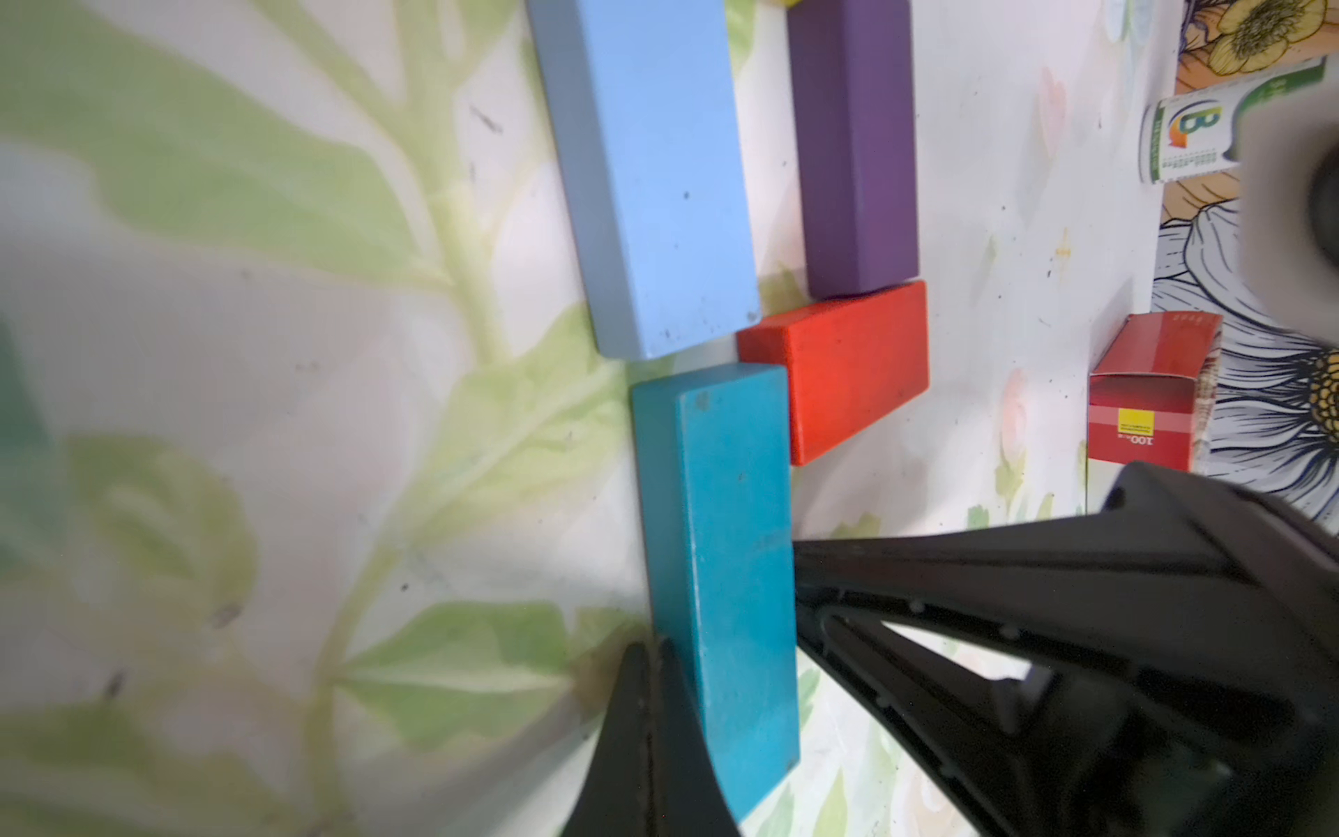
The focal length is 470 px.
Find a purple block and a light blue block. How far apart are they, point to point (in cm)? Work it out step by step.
Purple block: pixel (853, 82), depth ≈ 10.1 cm
Light blue block: pixel (634, 59), depth ≈ 7.0 cm
Offset in the image plane ≈ 4.9 cm
Depth offset = 10.1 - 7.0 = 3.1 cm
Distance = sqrt(offset in the image plane^2 + depth offset^2) = sqrt(4.9^2 + 3.1^2) = 5.8 cm
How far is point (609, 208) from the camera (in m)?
0.072
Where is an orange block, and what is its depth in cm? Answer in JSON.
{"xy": [848, 347], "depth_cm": 10.8}
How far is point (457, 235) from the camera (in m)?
0.070
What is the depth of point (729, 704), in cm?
9.6
